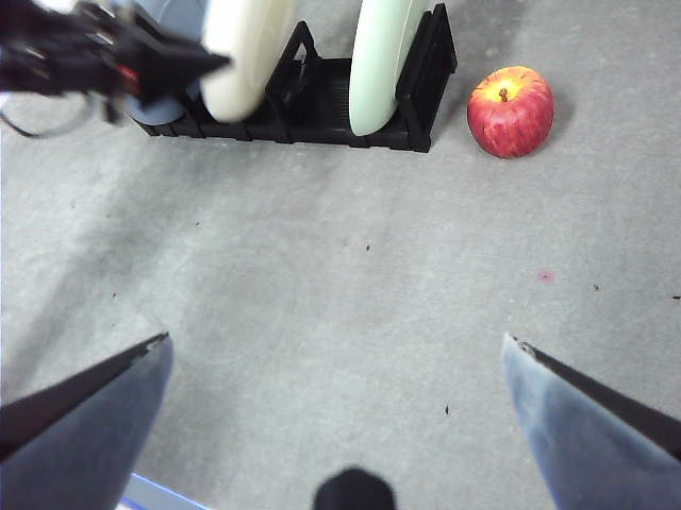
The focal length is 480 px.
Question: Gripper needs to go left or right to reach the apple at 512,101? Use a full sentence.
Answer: The side of the gripper that the apple at 512,101 is on is the right.

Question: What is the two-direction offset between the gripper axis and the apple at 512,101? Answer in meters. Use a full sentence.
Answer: Move the gripper 0.136 m to the right and 0.046 m up.

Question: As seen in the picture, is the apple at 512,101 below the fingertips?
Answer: No.

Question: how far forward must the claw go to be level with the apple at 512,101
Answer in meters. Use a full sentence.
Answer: To be level with the apple at 512,101, the gripper must still advance 0.303 m.

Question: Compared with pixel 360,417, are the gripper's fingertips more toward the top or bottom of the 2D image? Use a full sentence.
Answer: The gripper's fingertips are closer to the top edge than pixel 360,417.

